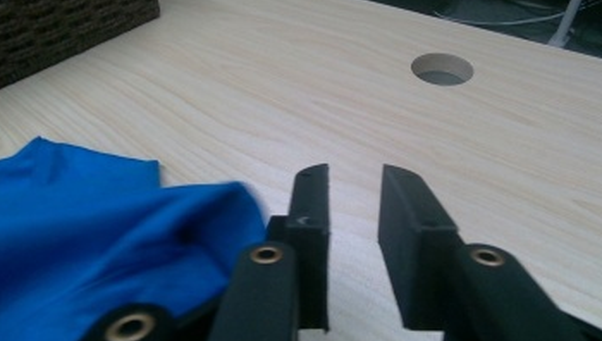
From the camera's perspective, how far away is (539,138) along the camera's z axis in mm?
237

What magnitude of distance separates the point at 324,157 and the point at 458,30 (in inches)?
8.25

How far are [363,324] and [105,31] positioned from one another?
36.0 cm

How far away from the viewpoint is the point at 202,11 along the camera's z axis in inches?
16.14

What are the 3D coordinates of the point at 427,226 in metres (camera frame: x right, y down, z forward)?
(0.025, 0.011, 0.073)

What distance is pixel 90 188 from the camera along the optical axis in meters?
0.23

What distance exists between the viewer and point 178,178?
23.8 cm

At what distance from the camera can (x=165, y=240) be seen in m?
0.19

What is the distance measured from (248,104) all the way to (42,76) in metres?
0.20

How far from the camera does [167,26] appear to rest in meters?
0.39

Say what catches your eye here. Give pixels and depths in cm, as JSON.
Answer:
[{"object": "cloth", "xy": [83, 245], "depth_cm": 19.2}]

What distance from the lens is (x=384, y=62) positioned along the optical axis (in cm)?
31.3

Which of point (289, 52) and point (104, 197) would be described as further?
point (289, 52)

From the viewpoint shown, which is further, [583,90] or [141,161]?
[583,90]

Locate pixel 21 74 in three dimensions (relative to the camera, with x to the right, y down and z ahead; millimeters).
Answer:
(-241, -83, 331)

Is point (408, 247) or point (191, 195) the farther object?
point (191, 195)

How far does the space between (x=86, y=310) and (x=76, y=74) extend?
0.782 feet

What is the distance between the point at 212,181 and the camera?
0.766ft
